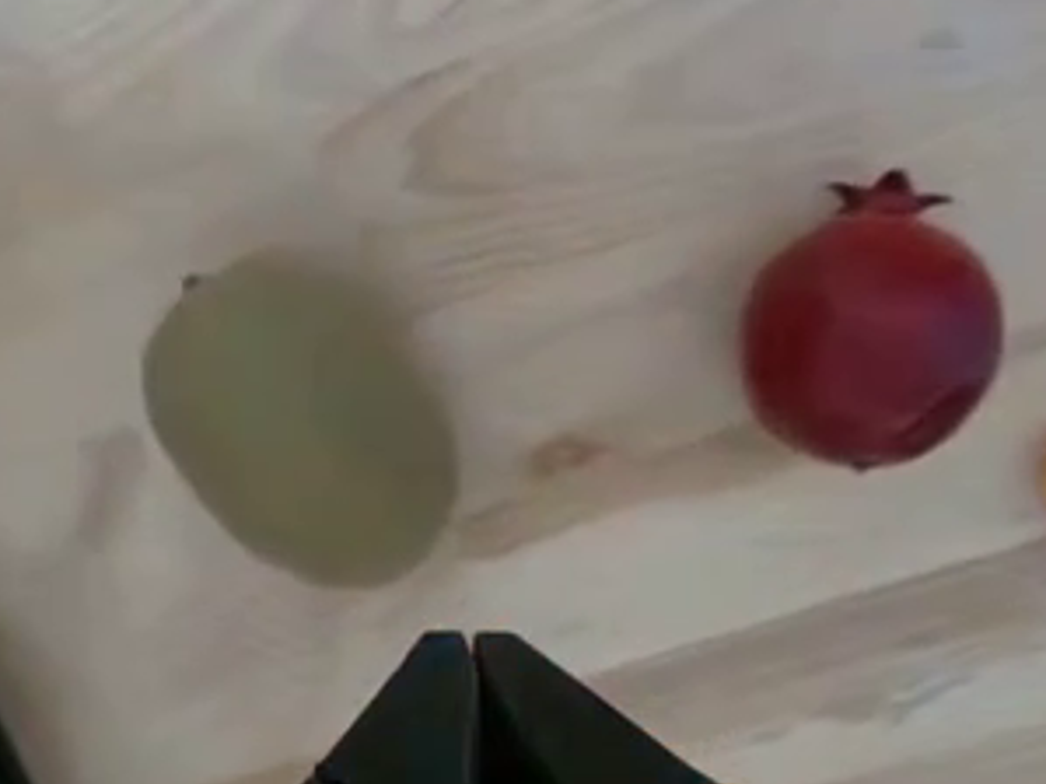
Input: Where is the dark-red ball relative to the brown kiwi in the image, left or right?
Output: right
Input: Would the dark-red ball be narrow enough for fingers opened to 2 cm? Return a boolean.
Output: false
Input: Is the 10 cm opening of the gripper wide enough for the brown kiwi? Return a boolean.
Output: true
